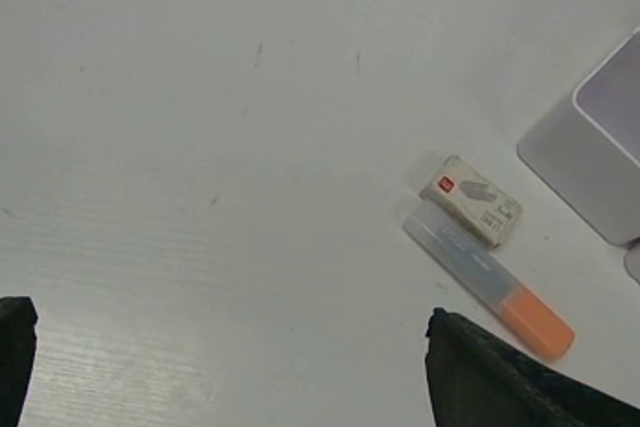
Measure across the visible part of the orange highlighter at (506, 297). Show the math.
Real span: about 11.7 cm
Edge pixels: (414, 210), (565, 353)
Apparent span = sqrt((565 - 414)^2 + (353 - 210)^2) = 208 px
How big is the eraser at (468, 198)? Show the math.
Real span: about 5.5 cm
Edge pixels: (436, 173), (510, 231)
Apparent span = sqrt((510 - 436)^2 + (231 - 173)^2) = 94 px
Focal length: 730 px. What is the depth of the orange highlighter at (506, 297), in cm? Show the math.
Distance = focal length * real span / apparent span = 730 * 11.7 / 208 = 41.1 cm
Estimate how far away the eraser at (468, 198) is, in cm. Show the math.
Distance = focal length * real span / apparent span = 730 * 5.5 / 94 = 42.7 cm
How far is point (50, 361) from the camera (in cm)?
38.5
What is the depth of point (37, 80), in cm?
43.1
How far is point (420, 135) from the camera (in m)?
0.453
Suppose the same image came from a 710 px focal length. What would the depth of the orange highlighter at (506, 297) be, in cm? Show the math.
Distance = focal length * real span / apparent span = 710 * 11.7 / 208 = 39.9 cm
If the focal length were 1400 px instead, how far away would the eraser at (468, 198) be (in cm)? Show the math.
Distance = focal length * real span / apparent span = 1400 * 5.5 / 94 = 81.9 cm
